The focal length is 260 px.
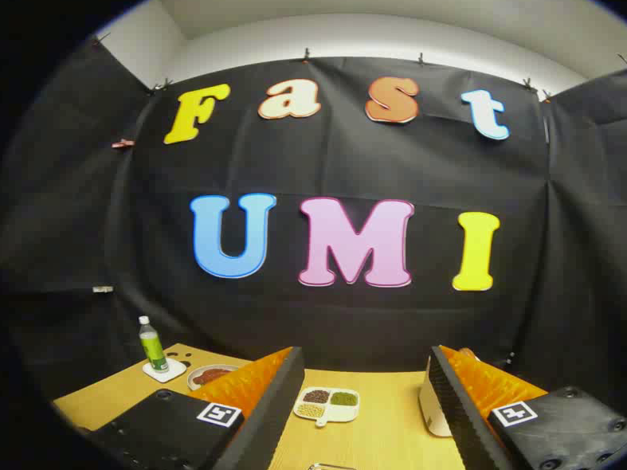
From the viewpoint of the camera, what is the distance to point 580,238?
1.715 feet

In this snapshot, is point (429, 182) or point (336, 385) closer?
point (336, 385)

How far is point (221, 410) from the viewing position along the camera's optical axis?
68 mm

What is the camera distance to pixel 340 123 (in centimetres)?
83.7

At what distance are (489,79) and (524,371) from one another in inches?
56.21

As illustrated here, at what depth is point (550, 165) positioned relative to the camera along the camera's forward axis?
0.67 meters

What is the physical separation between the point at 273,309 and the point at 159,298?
0.53m

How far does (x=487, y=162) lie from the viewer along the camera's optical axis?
73.9 cm

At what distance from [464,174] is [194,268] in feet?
3.39

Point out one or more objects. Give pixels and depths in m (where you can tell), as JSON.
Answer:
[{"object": "wooden table", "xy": [397, 444]}, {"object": "small round plate", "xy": [209, 375], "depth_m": 0.634}, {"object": "white coaster", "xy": [165, 370]}, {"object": "white divided dish", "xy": [327, 405], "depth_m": 0.518}]

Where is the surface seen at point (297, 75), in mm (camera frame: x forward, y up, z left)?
(883, 745, 111)

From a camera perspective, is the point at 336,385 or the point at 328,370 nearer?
the point at 336,385

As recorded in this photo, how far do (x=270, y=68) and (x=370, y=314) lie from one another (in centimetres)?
120.0

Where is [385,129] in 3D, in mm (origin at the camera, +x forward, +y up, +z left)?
(810, 423, -230)

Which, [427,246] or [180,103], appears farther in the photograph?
[180,103]

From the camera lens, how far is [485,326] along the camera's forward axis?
0.71m

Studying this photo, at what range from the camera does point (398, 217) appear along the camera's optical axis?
0.79 m

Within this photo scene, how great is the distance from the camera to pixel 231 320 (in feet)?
2.85
